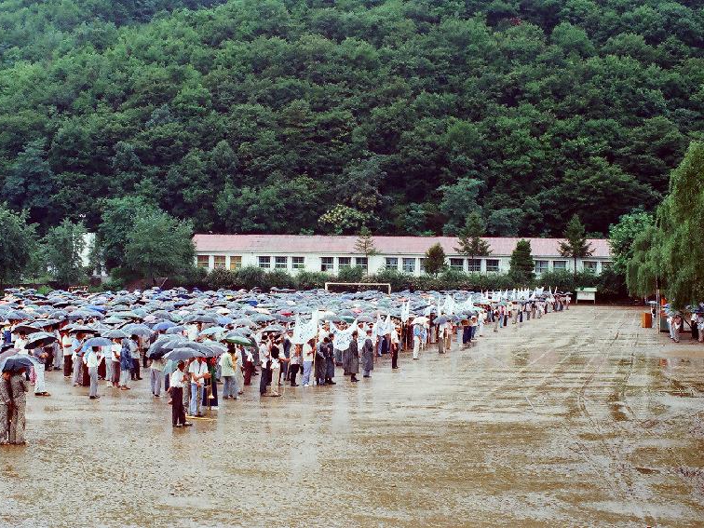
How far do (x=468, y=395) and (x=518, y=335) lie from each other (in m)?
21.6

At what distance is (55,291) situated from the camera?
52765 millimetres

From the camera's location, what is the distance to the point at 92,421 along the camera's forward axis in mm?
19306

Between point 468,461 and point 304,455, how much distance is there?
8.36 ft

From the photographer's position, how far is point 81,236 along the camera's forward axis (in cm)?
7886

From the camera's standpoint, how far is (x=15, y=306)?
34839 millimetres

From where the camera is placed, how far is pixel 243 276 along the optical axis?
253ft

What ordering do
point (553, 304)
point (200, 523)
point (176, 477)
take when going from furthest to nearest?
1. point (553, 304)
2. point (176, 477)
3. point (200, 523)

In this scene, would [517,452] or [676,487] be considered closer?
[676,487]

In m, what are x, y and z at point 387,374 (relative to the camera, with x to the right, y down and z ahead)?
(1.00, 3.09, 28.46)

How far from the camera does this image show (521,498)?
43.0 feet

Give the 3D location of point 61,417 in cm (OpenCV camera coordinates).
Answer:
(-561, 297, 1978)

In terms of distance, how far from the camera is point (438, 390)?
24490 millimetres

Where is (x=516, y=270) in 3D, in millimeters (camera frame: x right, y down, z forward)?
(12462, 495, 77376)

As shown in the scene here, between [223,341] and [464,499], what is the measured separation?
10.8 meters

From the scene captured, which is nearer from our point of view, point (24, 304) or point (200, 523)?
point (200, 523)

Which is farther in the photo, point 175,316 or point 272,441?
point 175,316

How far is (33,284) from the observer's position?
7243 centimetres

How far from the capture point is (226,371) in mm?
22311

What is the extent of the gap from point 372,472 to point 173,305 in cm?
2539

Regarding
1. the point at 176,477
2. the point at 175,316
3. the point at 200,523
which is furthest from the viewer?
the point at 175,316

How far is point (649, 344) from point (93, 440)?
26849 millimetres

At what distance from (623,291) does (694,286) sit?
44206 millimetres
